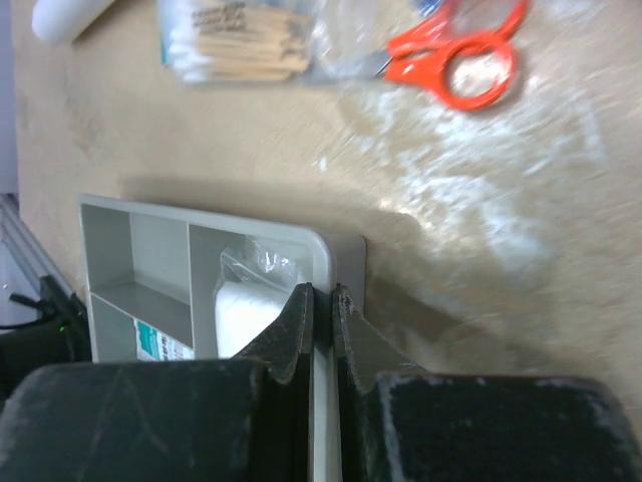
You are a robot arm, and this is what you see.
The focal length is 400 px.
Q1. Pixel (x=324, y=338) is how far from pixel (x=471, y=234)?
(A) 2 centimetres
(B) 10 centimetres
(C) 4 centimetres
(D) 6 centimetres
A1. (D)

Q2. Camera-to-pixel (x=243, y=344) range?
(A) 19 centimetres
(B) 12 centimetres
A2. (A)

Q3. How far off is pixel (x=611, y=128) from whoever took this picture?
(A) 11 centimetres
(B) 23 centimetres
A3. (A)

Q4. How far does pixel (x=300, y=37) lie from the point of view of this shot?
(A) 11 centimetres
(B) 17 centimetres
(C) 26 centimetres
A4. (B)

